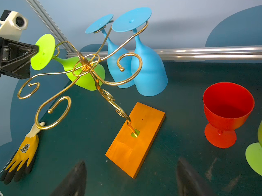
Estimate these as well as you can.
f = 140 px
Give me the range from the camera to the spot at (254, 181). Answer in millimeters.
Roughly 331 millimeters
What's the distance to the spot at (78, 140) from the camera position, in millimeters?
Roughly 576 millimeters
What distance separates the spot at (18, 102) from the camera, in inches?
Roughly 28.4 inches
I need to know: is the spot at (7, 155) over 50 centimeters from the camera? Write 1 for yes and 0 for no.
1
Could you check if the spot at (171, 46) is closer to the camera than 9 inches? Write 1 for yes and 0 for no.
0
